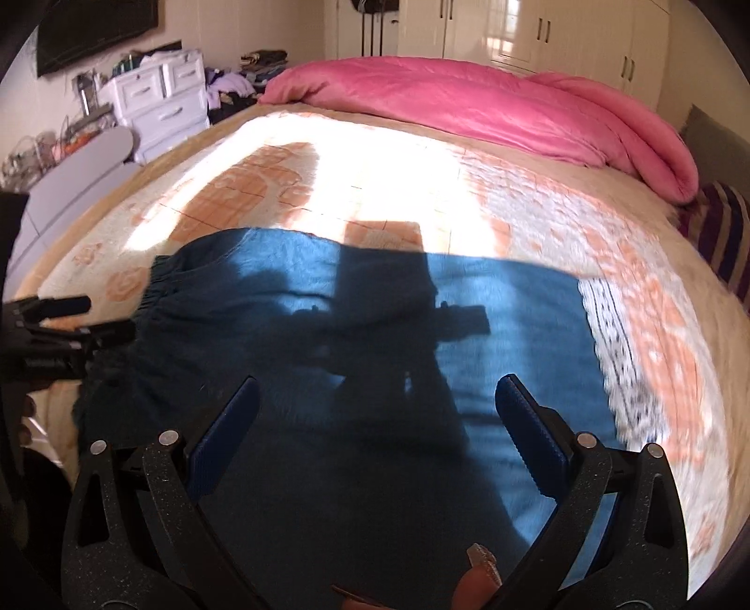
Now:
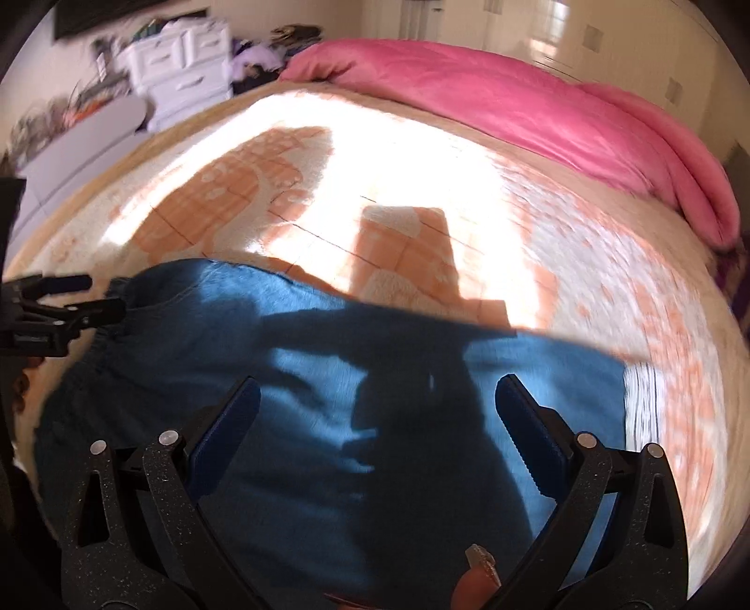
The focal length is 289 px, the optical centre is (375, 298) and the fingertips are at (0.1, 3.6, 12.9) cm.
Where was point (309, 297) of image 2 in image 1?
[325, 245]
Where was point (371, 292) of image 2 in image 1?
[368, 243]
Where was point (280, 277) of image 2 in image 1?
[302, 234]
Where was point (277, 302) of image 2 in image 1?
[303, 250]
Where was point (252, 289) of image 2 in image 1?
[284, 241]
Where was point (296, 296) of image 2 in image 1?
[316, 245]
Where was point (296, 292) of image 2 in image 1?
[316, 242]
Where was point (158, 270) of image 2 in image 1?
[203, 241]
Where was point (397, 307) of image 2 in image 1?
[388, 249]
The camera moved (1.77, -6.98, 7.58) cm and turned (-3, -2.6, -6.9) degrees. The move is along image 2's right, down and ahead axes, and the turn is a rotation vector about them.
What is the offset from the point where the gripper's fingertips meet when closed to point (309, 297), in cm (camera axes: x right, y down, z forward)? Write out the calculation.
In image 1: (325, 245)
Lens distortion: small
Corrected for the turn = (325, 245) rotated by (3, 2.6, 6.9) degrees = (346, 225)
Shift in y = 225 - 297 = -72 px
Pixels from centre = 225 - 298 = -73 px
Depth = (focal length * move down - pixels from centre * move ahead) / shift = (289 * (-6.98) - (-73) * 7.58) / (-72) = (-2017.22 - (-553.34)) / (-72) = -1463.88 / (-72) = 20.3 cm
Right of the camera = (x - centre x) * depth / focal length = (309 - 375) * 20.3 / 289 = -4.6 cm
Down from the camera = (y - centre y) * depth / focal length = (297 - 298) * 20.3 / 289 = -0.1 cm
From the fingertips = (right, down, depth) - fingertips = (-4.6, -0.1, 20.3) - (0.1, 3.6, 12.9) = (-4.7, -3.7, 7.4) cm
If I closed now, would that point be between the fingertips? no
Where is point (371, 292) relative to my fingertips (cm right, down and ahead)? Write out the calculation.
In image 1: (368, 243)
Lens distortion: small
Corrected for the turn = (368, 243) rotated by (3, 2.6, 6.9) degrees = (389, 227)
Shift in y = 227 - 292 = -65 px
Pixels from centre = 227 - 298 = -71 px
Depth = (focal length * move down - pixels from centre * move ahead) / shift = (289 * (-6.98) - (-71) * 7.58) / (-65) = (-2017.22 - (-538.18)) / (-65) = -1479.04 / (-65) = 22.8 cm
Right of the camera = (x - centre x) * depth / focal length = (371 - 375) * 22.8 / 289 = -0.3 cm
Down from the camera = (y - centre y) * depth / focal length = (292 - 298) * 22.8 / 289 = -0.5 cm
From the fingertips = (right, down, depth) - fingertips = (-0.3, -0.5, 22.8) - (0.1, 3.6, 12.9) = (-0.4, -4.1, 9.9) cm
If I closed now, would that point be between the fingertips? no
